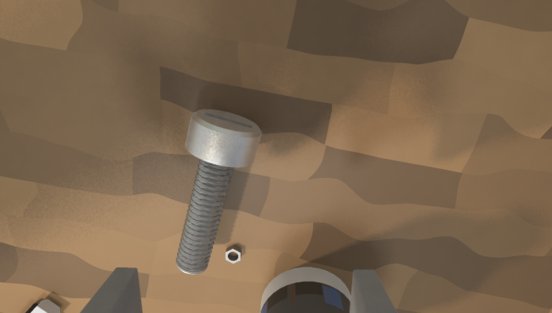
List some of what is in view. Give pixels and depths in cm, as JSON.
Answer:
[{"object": "bolt", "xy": [212, 180], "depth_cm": 19.9}, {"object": "nut", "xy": [231, 257], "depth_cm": 24.4}]

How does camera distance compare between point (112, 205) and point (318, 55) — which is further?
point (112, 205)

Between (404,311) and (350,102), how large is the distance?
15.2 centimetres

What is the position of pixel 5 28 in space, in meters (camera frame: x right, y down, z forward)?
(-0.147, -0.069, 0.203)

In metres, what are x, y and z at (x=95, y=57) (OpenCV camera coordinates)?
(-0.100, -0.055, 0.207)

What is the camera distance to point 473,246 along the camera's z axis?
9.45 inches

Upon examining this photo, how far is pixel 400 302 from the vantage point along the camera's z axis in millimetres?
255

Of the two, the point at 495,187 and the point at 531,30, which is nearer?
the point at 531,30

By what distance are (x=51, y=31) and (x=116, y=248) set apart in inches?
5.35

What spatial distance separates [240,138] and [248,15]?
67 mm

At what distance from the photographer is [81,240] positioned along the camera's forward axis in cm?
24.5

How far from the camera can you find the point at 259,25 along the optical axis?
0.200 m

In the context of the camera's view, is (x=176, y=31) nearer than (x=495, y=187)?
Yes

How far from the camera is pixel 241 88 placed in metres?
0.211

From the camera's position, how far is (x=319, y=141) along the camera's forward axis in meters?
0.220

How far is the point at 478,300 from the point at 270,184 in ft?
0.536

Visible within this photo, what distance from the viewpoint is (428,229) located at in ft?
0.776

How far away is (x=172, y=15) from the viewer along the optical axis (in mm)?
199
